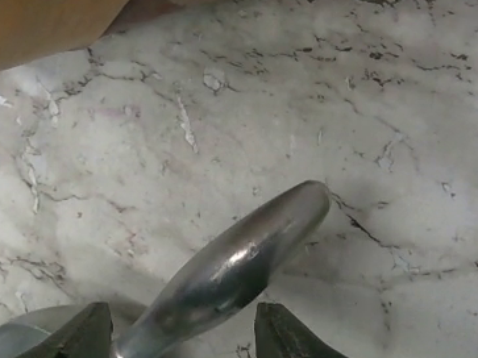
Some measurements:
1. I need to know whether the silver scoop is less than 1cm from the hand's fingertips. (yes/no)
no
